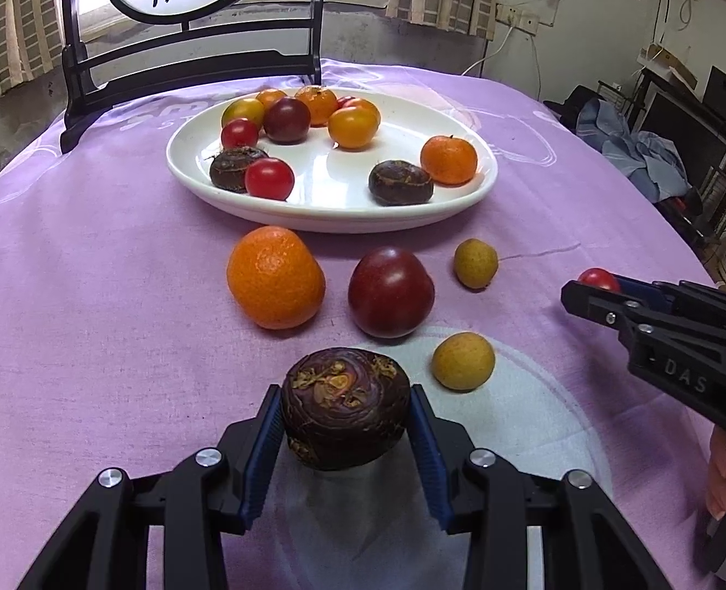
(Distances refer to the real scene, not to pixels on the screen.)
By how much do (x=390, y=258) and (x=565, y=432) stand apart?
0.393 feet

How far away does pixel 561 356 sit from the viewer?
0.16 m

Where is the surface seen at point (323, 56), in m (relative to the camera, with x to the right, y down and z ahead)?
(-0.112, -0.748, 0.860)

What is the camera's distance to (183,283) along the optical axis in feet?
0.53

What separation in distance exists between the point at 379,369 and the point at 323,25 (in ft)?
3.54

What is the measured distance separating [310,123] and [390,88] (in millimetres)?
212

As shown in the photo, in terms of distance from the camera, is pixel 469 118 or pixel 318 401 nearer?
pixel 318 401

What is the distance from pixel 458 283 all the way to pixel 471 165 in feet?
0.33

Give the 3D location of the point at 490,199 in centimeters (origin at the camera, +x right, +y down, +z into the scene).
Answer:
(10.5, -7.9, 25.5)

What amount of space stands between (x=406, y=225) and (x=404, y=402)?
10.4 centimetres

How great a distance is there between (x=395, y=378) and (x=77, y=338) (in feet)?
0.53

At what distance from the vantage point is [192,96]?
1.158ft

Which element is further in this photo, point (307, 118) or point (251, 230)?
point (307, 118)

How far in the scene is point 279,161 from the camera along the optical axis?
18.9cm

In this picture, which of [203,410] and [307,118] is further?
[307,118]

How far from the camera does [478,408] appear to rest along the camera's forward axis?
0.454 ft

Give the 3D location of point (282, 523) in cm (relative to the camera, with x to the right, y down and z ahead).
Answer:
(-2.8, 8.2, 9.8)

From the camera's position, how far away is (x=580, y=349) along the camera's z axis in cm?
16.7

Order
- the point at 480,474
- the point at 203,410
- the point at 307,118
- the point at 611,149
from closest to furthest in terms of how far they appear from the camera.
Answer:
the point at 480,474 → the point at 203,410 → the point at 307,118 → the point at 611,149

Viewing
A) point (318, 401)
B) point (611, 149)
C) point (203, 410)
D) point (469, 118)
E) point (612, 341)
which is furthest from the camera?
point (611, 149)

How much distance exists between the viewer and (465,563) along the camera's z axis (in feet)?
0.30

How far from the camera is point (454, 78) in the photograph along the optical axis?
495 millimetres

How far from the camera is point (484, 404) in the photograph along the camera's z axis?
0.14m
